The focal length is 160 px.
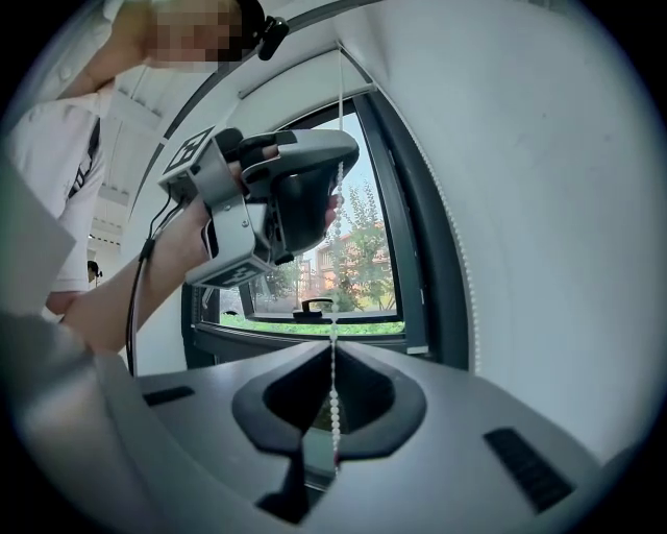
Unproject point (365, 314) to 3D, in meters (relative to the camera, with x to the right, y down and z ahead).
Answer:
(0.096, 0.160, 0.476)

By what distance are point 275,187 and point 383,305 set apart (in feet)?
1.41

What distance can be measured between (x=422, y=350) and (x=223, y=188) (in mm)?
304

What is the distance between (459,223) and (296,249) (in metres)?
0.20

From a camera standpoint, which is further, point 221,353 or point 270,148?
point 221,353

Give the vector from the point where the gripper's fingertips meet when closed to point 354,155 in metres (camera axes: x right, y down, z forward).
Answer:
(0.026, -0.155, 0.025)

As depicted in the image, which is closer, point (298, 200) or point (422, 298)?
point (298, 200)

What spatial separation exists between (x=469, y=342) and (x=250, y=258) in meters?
0.26

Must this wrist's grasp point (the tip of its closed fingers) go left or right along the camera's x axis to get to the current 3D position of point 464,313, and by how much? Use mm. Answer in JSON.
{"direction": "right", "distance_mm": 173}

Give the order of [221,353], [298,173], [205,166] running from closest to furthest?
[205,166], [298,173], [221,353]

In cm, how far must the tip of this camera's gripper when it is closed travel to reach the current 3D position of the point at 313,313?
45.8

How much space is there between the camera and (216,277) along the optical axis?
4.00 inches

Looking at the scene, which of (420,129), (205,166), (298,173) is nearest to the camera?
(205,166)

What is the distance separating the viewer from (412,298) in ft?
0.73

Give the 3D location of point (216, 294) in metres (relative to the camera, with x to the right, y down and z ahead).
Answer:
(-0.484, 0.127, 0.548)

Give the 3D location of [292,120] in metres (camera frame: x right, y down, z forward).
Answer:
(-0.159, -0.536, 0.457)

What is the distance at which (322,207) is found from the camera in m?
0.15

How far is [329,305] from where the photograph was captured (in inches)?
20.71

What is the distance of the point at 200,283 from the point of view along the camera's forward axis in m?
0.10

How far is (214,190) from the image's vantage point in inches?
3.68

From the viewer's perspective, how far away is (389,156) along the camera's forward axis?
285 millimetres

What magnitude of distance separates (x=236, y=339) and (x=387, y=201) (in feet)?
1.56

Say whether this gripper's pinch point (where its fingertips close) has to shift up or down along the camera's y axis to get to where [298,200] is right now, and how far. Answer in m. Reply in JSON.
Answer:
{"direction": "up", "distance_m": 0.114}

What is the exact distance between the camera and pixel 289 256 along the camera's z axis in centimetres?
15.5

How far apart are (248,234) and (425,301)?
24.6cm

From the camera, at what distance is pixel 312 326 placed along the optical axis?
53.3cm

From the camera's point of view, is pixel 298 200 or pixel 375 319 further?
pixel 375 319
